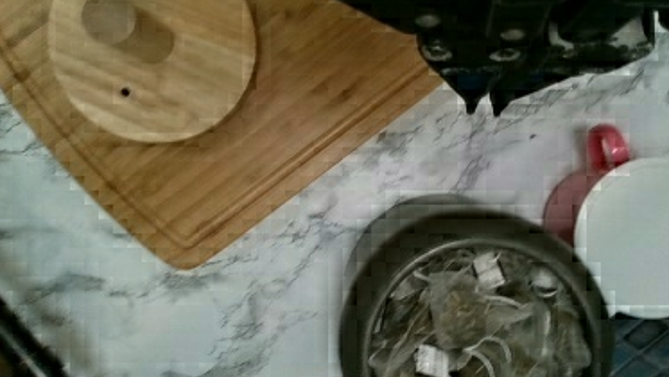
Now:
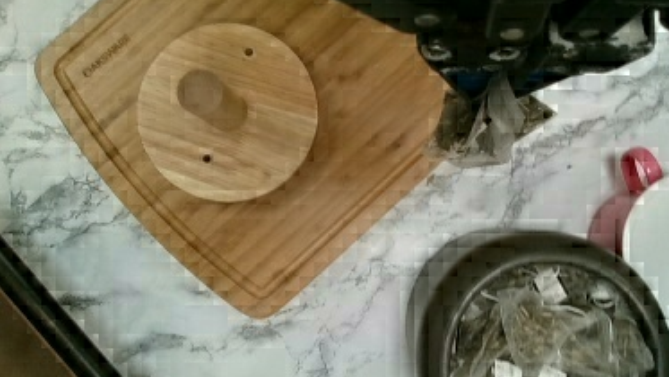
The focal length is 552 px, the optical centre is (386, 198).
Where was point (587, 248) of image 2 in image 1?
[531, 234]
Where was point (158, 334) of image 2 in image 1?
[75, 275]
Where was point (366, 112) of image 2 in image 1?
[316, 53]
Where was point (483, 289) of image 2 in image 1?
[417, 268]
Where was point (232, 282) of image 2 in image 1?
[153, 229]
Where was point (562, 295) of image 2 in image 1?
[499, 281]
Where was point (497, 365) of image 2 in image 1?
[421, 350]
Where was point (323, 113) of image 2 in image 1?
[265, 52]
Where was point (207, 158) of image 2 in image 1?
[125, 92]
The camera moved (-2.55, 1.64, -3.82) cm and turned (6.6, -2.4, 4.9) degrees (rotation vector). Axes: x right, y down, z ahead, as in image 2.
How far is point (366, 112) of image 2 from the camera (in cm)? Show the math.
Same point in image 1: (316, 53)
Lens distortion: small
Without the rotation = (316, 53) rotated by (-6.6, 2.4, -4.9) degrees = (332, 125)
Parallax in x = 332 - 366 = -34 px
Pixels from centre = 332 - 386 = -54 px
Depth = (focal length · move right - pixels from centre · move ahead) / parallax = (552 · (-2.55) - (-54) · (-3.82)) / (-34) = (-1407.6 - 206.28) / (-34) = -1613.88 / (-34) = 47.5 cm
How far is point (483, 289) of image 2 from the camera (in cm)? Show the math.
Same point in image 1: (417, 268)
Lens distortion: small
Without the rotation = (417, 268) rotated by (-6.6, 2.4, -4.9) degrees = (450, 330)
Parallax in y = 330 - 289 = 41 px
Pixels from centre = 330 - 198 = 132 px
Depth = (focal length · move down - pixels from centre · move ahead) / parallax = (552 · 1.64 - 132 · (-3.82)) / 41 = (905.28 - (-504.24)) / 41 = 1409.52 / 41 = 34.4 cm
